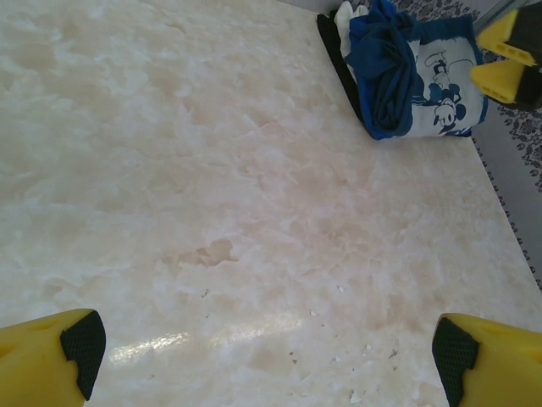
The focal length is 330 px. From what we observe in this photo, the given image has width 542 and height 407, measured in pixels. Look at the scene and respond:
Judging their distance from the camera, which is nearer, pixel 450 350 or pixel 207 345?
pixel 450 350

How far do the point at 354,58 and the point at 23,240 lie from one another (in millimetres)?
480

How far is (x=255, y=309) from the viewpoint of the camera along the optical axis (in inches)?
13.61

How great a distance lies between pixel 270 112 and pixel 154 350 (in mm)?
325

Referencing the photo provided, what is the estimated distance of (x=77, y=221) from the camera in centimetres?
30.3

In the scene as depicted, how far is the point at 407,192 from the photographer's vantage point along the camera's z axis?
20.79 inches

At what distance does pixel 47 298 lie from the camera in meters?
0.271

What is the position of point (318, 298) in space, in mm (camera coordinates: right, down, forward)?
(61, 106, 384)

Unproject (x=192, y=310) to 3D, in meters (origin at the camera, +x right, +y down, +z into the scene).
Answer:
(-0.070, 0.100, 0.318)

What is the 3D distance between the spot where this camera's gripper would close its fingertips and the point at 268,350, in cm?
26.6

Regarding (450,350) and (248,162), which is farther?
(248,162)

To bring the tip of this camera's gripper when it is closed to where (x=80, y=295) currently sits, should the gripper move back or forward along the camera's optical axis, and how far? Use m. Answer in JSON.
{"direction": "forward", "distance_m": 0.189}

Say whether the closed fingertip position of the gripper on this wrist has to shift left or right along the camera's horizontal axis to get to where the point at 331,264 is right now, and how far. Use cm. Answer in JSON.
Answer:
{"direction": "right", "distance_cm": 8.1}

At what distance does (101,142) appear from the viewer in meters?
0.340

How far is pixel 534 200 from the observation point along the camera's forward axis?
2.144ft

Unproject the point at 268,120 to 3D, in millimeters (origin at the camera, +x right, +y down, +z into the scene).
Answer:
(4, -116, 453)

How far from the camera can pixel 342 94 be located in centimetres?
54.8

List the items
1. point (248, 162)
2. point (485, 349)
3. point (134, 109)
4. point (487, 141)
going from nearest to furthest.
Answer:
point (485, 349), point (134, 109), point (248, 162), point (487, 141)

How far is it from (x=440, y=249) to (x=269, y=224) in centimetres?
29.5

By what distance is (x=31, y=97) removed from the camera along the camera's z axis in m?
0.326

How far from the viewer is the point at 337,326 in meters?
0.381

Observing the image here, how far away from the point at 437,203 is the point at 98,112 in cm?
51.5

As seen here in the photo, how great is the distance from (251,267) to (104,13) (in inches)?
13.86

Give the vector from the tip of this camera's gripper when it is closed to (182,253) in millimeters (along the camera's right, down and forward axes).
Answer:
(-84, 13, 240)

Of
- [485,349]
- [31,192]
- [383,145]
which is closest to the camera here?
[485,349]

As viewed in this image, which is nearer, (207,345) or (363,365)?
(207,345)

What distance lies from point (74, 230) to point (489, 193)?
27.30 inches
